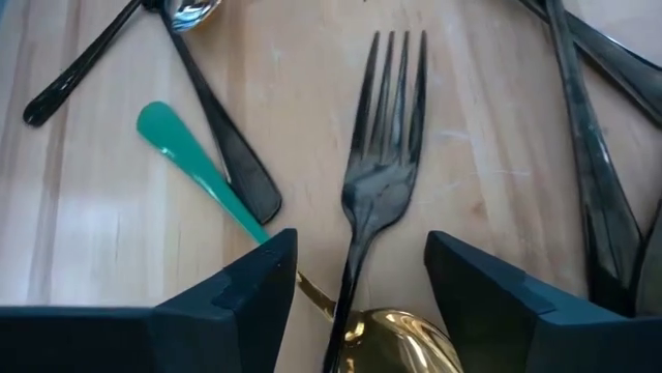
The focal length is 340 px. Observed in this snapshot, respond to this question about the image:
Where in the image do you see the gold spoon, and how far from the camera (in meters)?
(398, 342), 0.103 meters

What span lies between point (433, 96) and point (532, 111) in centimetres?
3.3

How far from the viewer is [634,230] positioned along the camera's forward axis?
9.5 cm

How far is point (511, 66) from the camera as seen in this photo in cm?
11.7

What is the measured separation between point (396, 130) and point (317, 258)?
0.184 feet

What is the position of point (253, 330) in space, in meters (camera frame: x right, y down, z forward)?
(-0.015, 0.027, 0.064)

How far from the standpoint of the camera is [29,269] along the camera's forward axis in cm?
17.2

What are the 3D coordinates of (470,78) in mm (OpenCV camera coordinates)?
(50, -40, 121)

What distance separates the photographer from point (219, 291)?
2.54 inches

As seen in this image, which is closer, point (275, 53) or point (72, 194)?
point (275, 53)

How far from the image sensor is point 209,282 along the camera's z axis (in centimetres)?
6.9

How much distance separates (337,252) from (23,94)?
23.1 cm

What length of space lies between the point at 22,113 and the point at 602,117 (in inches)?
11.68

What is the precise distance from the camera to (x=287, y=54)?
0.150 metres

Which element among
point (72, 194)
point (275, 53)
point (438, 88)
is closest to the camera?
point (438, 88)

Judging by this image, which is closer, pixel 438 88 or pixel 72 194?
pixel 438 88

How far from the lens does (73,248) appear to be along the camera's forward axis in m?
0.165

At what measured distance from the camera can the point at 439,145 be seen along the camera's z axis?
4.70 inches

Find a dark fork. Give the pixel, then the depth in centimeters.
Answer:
[382, 176], 12.2 centimeters
